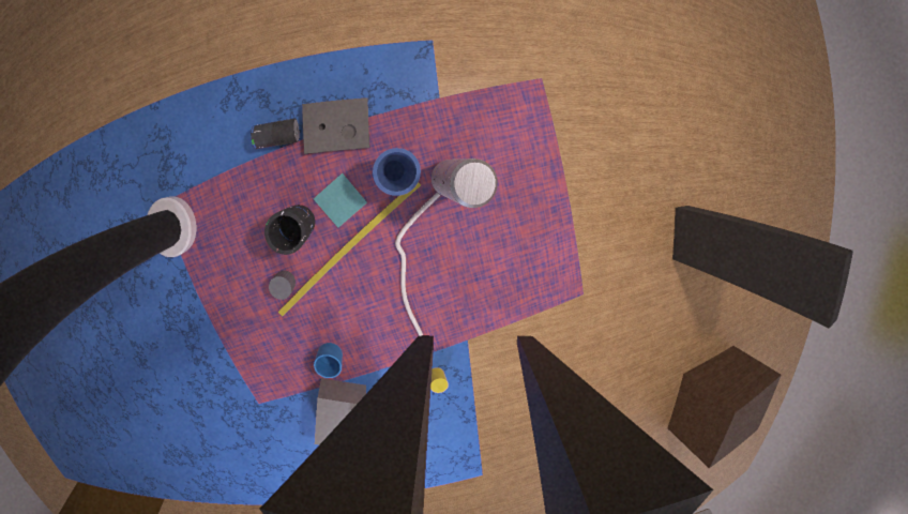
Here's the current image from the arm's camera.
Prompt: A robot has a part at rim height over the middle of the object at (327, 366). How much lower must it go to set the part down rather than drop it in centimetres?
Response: Approx. 3 cm

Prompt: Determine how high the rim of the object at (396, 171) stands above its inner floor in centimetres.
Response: Approx. 7 cm

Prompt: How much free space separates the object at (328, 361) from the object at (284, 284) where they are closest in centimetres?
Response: Approx. 10 cm

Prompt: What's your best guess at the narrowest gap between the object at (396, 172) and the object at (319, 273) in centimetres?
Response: Approx. 1 cm

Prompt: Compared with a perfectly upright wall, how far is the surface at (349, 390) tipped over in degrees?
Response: Approx. 0°

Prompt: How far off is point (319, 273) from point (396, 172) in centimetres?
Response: Approx. 18 cm

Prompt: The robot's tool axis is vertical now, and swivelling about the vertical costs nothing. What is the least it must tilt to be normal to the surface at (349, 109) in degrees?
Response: Approx. 0°

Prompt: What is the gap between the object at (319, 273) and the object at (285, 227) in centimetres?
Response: Approx. 5 cm

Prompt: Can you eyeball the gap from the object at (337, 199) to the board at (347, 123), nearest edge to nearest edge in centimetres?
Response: Approx. 3 cm

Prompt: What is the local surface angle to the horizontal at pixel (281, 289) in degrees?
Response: Approx. 0°

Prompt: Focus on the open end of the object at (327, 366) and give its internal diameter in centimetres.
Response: Approx. 4 cm

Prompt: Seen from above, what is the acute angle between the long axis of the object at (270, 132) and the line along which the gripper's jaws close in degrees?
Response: Approx. 4°

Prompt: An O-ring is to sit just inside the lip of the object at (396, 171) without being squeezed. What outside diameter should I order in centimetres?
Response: Approx. 5 cm

